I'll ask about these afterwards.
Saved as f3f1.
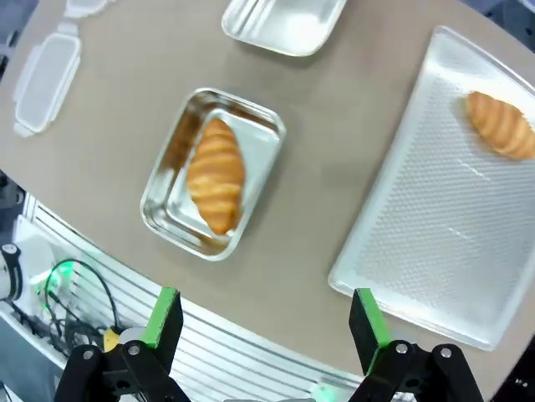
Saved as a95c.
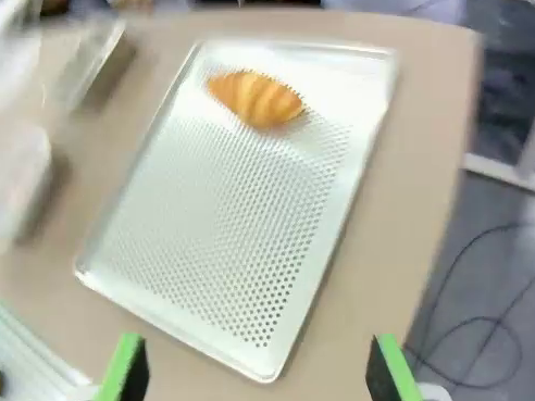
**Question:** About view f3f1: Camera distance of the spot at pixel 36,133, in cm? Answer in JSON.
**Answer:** {"result_cm": 43.6}

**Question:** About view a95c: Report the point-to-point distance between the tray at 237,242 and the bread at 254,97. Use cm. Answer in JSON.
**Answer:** {"result_cm": 16.9}

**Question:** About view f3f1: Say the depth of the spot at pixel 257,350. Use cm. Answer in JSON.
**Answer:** {"result_cm": 54.6}

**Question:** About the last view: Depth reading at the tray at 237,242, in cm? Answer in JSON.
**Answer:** {"result_cm": 43.2}

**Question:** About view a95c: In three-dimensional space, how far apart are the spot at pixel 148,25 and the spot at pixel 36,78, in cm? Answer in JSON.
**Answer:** {"result_cm": 31.1}

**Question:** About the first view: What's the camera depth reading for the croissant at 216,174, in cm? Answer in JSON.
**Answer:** {"result_cm": 35.0}

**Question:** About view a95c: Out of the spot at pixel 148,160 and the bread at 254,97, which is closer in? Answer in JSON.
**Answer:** {"result": "bread at 254,97"}

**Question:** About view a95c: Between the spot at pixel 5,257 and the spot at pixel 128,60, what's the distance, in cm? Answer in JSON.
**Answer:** {"result_cm": 40.3}

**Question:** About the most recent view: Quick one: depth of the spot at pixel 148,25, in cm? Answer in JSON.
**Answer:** {"result_cm": 66.3}

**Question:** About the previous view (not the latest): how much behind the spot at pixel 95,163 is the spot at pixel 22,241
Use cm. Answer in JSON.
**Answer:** {"result_cm": 12.4}

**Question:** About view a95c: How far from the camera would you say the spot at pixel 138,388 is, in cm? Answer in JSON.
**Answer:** {"result_cm": 11.3}

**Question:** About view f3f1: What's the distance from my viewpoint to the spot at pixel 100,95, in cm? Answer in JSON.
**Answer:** {"result_cm": 41.2}

